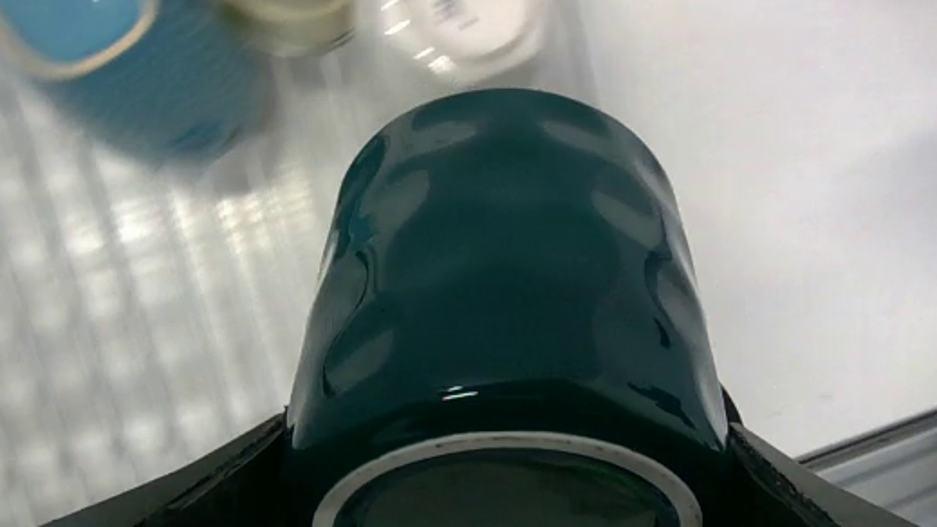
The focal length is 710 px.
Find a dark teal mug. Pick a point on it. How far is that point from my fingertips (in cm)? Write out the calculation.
Where the fingertips would meet: pixel (512, 433), depth ≈ 14.9 cm
Dark teal mug: pixel (510, 425), depth ≈ 10.0 cm
Ahead = object depth − fingertip depth = 10.0 − 14.9 = -4.9 cm
Right of the fingertips ≈ 0.2 cm
Down from the fingertips ≈ -0.7 cm
Straight-line distance = √(ahead² + right² + down²) = √((-4.9)² + 0.2² + (-0.7)²) = 5.0 cm
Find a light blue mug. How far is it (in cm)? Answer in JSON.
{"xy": [132, 51], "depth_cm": 22.8}
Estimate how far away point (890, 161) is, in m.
0.474
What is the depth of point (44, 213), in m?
0.354
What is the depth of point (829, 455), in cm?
48.2
